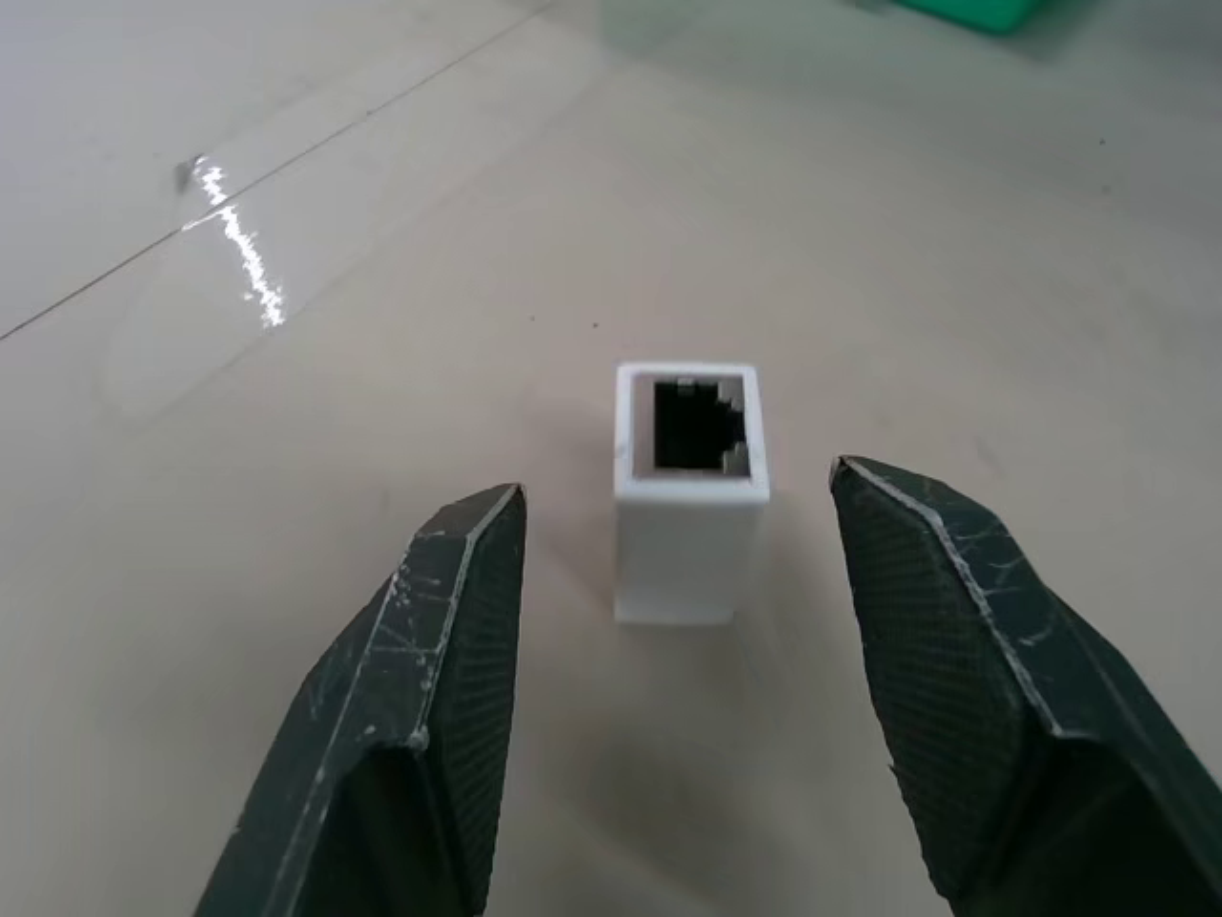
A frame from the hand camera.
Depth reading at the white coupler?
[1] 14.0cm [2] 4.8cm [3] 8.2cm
3
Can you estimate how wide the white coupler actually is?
1.6cm
